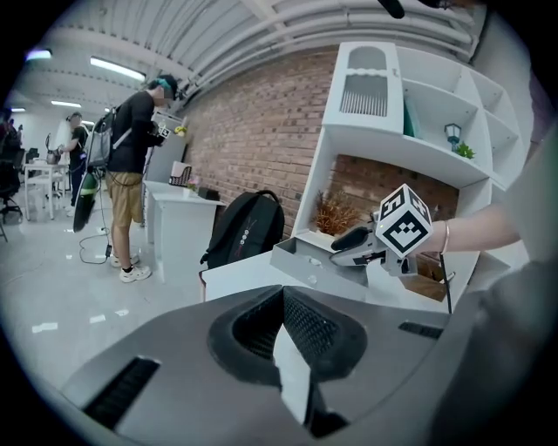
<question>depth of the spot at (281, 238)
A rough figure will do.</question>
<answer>25 in.</answer>
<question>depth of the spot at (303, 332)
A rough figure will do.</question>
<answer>3 in.</answer>
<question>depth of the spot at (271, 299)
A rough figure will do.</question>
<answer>3 in.</answer>
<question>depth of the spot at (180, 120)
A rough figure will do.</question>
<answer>67 in.</answer>
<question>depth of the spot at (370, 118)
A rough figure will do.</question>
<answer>13 in.</answer>
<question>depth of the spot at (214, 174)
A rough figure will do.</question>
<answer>52 in.</answer>
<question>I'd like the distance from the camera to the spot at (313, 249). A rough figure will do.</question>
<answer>16 in.</answer>
